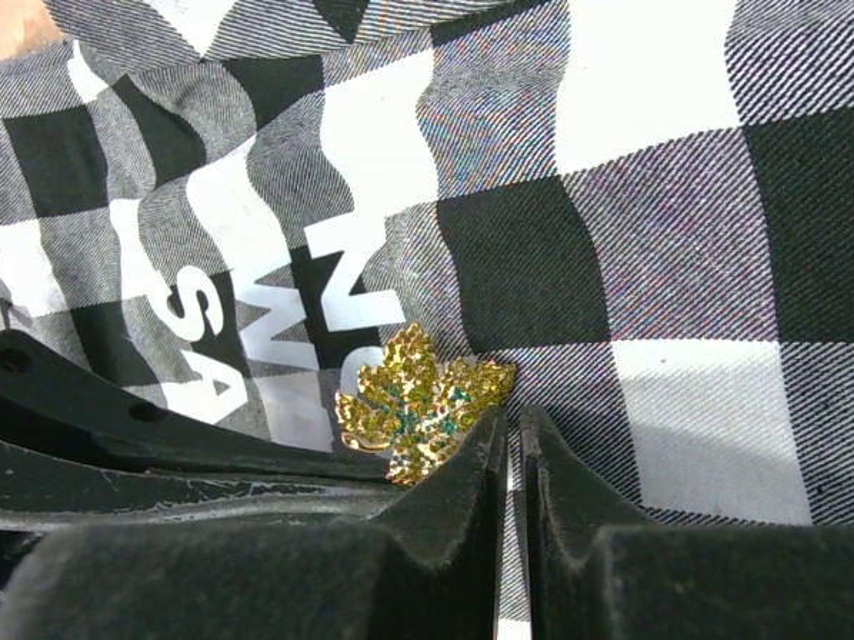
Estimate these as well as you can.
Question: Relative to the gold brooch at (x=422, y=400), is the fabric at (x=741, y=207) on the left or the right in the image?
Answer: right

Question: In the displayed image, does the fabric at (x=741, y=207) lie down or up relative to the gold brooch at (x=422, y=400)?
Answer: up

